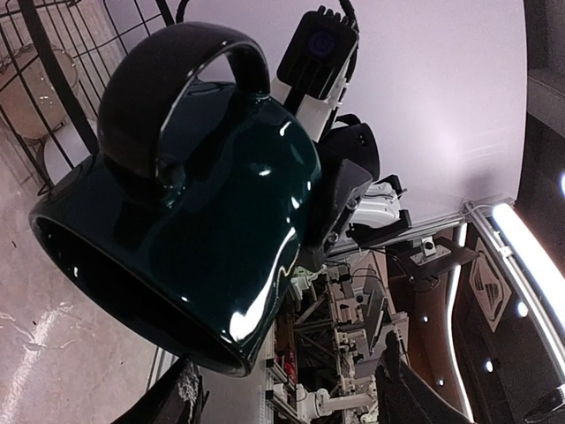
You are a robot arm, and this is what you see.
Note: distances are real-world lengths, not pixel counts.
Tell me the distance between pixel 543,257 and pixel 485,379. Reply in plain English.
Just about 466.3 centimetres.
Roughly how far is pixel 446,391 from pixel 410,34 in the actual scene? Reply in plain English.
Best guess: 530.6 centimetres.
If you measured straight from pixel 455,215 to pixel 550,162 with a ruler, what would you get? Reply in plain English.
Close to 271.9 centimetres.
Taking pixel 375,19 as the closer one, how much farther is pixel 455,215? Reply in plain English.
Pixel 455,215 sits 29.3 centimetres further back.
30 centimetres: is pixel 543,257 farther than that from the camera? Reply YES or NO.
YES.
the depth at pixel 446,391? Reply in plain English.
Depth: 399.5 centimetres.
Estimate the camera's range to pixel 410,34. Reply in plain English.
Its depth is about 56.1 centimetres.
